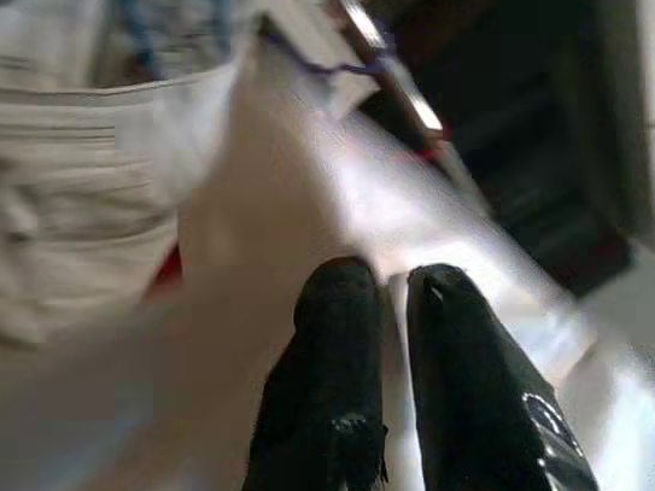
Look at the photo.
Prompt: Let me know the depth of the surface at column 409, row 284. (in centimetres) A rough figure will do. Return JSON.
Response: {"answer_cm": 8}

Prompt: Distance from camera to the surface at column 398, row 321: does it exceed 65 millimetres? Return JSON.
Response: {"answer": true}

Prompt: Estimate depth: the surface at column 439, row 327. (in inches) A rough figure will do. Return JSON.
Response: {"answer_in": 3}

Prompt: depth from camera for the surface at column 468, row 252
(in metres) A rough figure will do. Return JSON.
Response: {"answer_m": 0.12}

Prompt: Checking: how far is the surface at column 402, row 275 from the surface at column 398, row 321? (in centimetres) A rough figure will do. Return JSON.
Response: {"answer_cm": 2}

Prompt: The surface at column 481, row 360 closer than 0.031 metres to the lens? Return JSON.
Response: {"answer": false}

